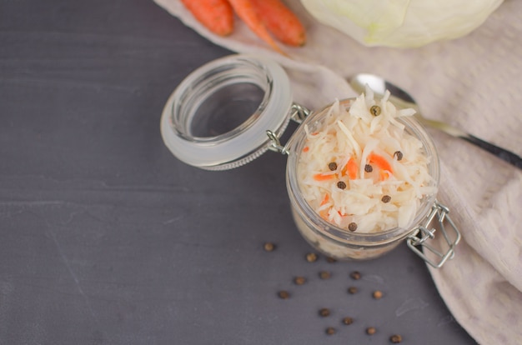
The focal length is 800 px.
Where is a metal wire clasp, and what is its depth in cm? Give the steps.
Pixel: (430, 235)
Endpoints: (429, 263), (442, 204)
Apparent span = √((442 − 429)² + (263 − 204)²) = 60 px
Physical span ≈ 3.6 cm
Distance from the camera = focal length × physical span ÷ apparent span = 800 × 3.6 ÷ 60 = 48.0 cm
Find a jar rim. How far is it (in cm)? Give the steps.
Pixel: (346, 233)
Endpoints: (288, 190), (438, 183)
Apparent span = √((438 − 288)² + (190 − 183)²) = 150 px
Physical span ≈ 8.6 cm
Distance from the camera = focal length × physical span ÷ apparent span = 800 × 8.6 ÷ 150 = 45.9 cm
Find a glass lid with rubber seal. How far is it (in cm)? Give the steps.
Pixel: (228, 112)
Endpoints: (168, 147), (286, 77)
Apparent span = √((286 − 168)² + (147 − 77)²) = 137 px
Physical span ≈ 9.0 cm
Distance from the camera = focal length × physical span ÷ apparent span = 800 × 9.0 ÷ 137 = 52.6 cm
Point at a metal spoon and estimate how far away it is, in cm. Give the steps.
Pixel: (444, 127)
Endpoints: (352, 77), (520, 165)
Apparent span = √((520 − 352)² + (165 − 77)²) = 190 px
Physical span ≈ 12.8 cm
Distance from the camera = focal length × physical span ÷ apparent span = 800 × 12.8 ÷ 190 = 53.9 cm
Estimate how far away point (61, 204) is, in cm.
54.3
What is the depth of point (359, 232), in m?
0.45
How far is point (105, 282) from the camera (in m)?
0.52
